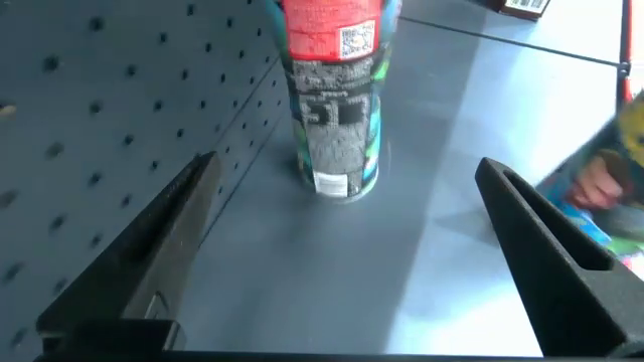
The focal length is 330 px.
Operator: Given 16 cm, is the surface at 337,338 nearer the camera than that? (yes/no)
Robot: no
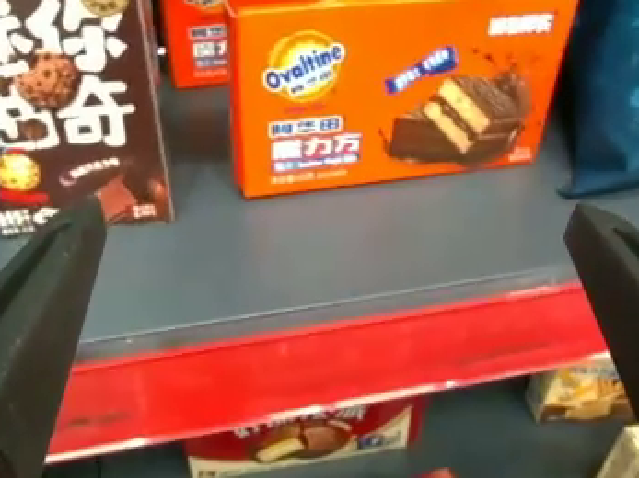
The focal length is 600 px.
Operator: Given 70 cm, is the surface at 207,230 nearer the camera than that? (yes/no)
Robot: yes
